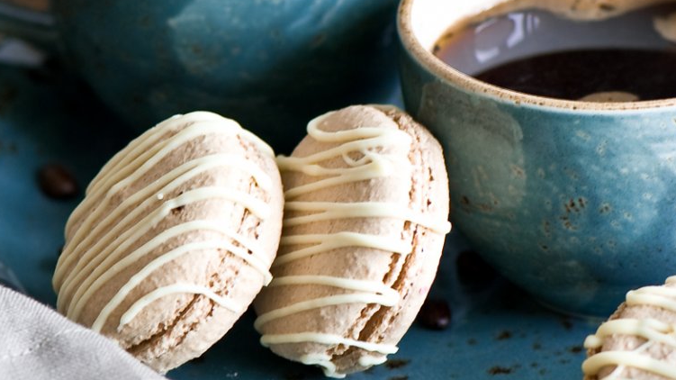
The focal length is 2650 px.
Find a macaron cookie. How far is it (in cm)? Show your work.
Location: (354, 239)
Edges: (322, 367), (392, 108)
Size in the image = sqrt((392 - 322)**2 + (367 - 108)**2) = 268 px
Real size ~ 4.9 cm
Distance = focal length * real size / size in the image = 2650 * 4.9 / 268 = 48.5 cm
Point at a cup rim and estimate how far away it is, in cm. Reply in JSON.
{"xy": [617, 104], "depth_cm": 47.7}
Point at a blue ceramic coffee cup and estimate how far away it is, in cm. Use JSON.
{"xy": [647, 153], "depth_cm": 47.9}
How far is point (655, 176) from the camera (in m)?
0.48
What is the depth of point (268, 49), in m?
0.53
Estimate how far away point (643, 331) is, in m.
0.47
